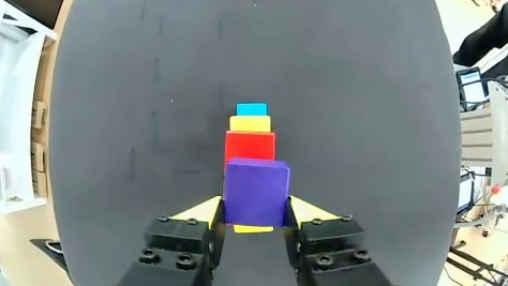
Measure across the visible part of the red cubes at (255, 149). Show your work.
True size: about 3.0 cm
Endpoints: (225, 149), (274, 149)
Size in the image = 274 - 225 = 49 px
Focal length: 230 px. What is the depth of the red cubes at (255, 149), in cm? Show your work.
Distance from the camera = focal length * true size / size in the image = 230 * 3.0 / 49 = 14.1 cm
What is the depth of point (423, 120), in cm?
25.9
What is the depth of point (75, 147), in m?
0.255
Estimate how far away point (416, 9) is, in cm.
28.0
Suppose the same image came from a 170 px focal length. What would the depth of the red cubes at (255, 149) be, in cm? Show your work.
Distance from the camera = focal length * true size / size in the image = 170 * 3.0 / 49 = 10.4 cm
